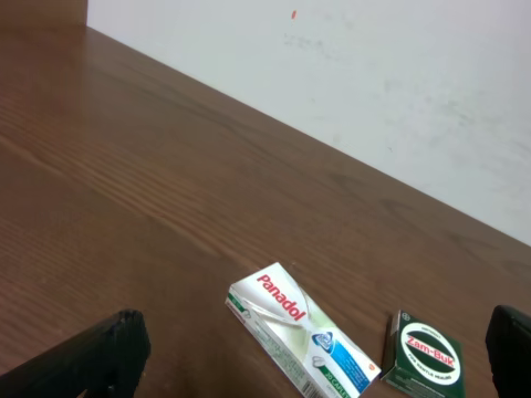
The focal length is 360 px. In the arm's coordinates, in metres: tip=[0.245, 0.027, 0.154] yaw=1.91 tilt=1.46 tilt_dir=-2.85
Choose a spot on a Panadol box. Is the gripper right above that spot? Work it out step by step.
Panadol box: pixel (297, 331)
Spot straight below the gripper: below the picture
Error right in the picture ≈ 0.050 m
Error up in the picture ≈ 0.104 m
Picture right, in the arm's axes = (cos(yaw), sin(yaw)) = (cos(1.91), sin(1.91)) = (-0.333, 0.943)
Picture up, in the arm's axes = (-sin(yaw), cos(yaw)) = (-0.943, -0.333)
Move = error right × picture right + error up × picture up = 0.050 × (-0.333, 0.943) + 0.104 × (-0.943, -0.333) = (-0.115, 0.013) m
Goal = tip + move = (0.245, 0.027) + (-0.115, 0.013) = (0.130, 0.040) m
Distance to move = √((-0.115)² + 0.013²) = 0.116 m
Lined up (within 0.02 m)? 0.116 ≥ 0.02, so no
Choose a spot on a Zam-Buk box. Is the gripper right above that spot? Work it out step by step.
Zam-Buk box: pixel (426, 356)
Spot straight below the gripper: below the picture
Error right in the picture ≈ 0.164 m
Error up in the picture ≈ 0.114 m
Picture right, in the arm's axes = (cos(yaw), sin(yaw)) = (cos(1.91), sin(1.91)) = (-0.333, 0.943)
Picture up, in the arm's axes = (-sin(yaw), cos(yaw)) = (-0.943, -0.333)
Move = error right × picture right + error up × picture up = 0.164 × (-0.333, 0.943) + 0.114 × (-0.943, -0.333) = (-0.162, 0.117) m
Goal = tip + move = (0.245, 0.027) + (-0.162, 0.117) = (0.083, 0.144) m
Distance to move = √((-0.162)² + 0.117²) = 0.200 m
Lined up (within 0.02 m)? 0.200 ≥ 0.02, so no
